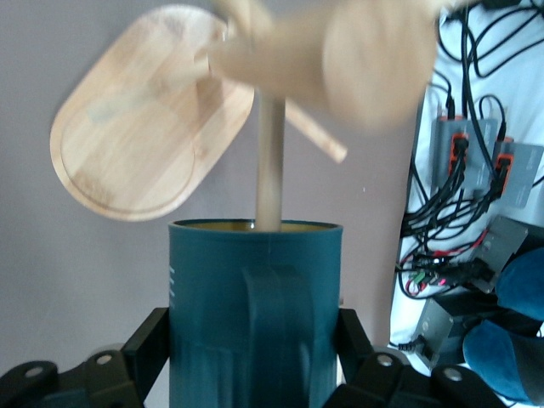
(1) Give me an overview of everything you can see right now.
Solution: Your black gripper fingers are on either side of a dark teal mug, with a light wooden stand with pegs rising behind it from an oval base on a grey surface. Off to the right, black cables, grey boxes with orange-red connectors and some blue rounded parts sit on a white surface.
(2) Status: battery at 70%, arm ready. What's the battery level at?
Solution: 70%
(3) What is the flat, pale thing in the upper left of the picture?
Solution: An oval wooden base
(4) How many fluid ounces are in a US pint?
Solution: There are 16 US fluid ounces in a US pint.
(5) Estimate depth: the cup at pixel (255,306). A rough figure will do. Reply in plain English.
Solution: Around 99 mm.
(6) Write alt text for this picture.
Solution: A robot gripper around a dark teal mug with a wooden mug tree behind it, next to a tangle of black cables.
